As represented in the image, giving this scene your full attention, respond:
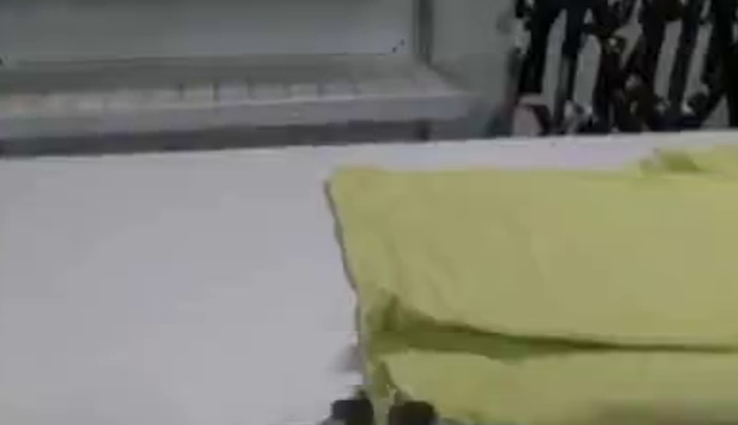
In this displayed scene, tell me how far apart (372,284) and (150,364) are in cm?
12.1

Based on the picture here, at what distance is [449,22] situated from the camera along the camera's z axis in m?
1.195

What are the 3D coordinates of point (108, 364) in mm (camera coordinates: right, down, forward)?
(-117, 68, 276)

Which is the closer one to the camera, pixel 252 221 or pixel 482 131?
pixel 252 221

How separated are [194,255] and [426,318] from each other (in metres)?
0.153

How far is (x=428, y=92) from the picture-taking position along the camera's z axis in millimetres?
1075

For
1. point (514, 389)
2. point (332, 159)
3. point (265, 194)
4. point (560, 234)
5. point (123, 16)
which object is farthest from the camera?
point (123, 16)

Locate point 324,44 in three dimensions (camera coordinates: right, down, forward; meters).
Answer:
(-0.094, -0.349, 1.349)

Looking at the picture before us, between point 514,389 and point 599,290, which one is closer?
point 514,389

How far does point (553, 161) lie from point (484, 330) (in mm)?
285

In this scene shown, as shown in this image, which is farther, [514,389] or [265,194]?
[265,194]

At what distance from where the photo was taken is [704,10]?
50.16 inches

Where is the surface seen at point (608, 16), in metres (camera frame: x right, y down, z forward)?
(0.408, -0.333, 1.116)

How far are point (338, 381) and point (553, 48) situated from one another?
1.095m

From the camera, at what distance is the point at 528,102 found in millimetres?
1319

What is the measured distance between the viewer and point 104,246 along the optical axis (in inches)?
15.18

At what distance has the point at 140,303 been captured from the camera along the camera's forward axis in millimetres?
325

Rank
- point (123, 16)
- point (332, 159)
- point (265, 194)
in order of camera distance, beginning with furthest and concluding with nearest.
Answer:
1. point (123, 16)
2. point (332, 159)
3. point (265, 194)

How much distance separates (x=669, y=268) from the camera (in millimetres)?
364

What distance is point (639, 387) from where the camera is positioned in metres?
0.262

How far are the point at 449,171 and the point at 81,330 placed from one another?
0.292 m

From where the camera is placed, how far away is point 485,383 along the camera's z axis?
0.875 ft

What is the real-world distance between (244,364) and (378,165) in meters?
0.277
